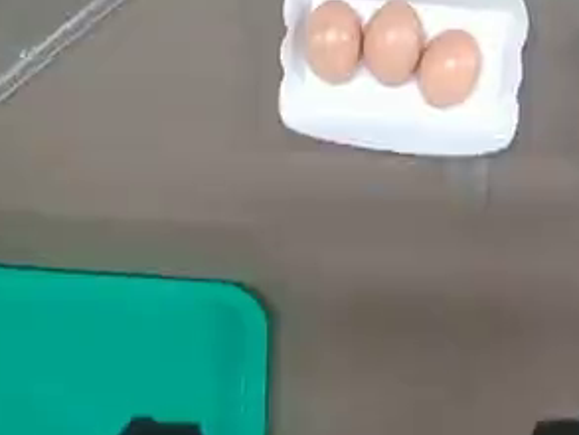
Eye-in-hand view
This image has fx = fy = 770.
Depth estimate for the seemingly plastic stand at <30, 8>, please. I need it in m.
0.599
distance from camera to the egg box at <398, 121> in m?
0.552
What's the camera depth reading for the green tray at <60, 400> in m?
0.672
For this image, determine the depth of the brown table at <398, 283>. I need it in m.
0.598
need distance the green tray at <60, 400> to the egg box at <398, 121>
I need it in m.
0.364
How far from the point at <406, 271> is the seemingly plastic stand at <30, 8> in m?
0.343
